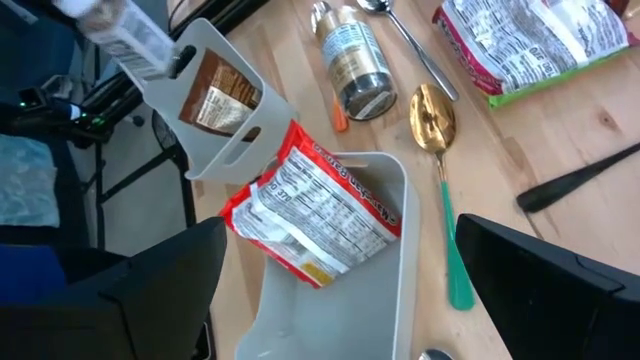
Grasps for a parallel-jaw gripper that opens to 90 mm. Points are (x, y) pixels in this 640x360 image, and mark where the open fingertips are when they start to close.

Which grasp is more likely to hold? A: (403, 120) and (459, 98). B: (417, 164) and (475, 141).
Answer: A

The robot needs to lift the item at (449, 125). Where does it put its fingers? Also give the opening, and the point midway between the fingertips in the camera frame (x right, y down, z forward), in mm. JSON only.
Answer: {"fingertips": [[403, 128], [467, 116]], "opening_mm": 59, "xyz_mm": [111, -54, 312]}

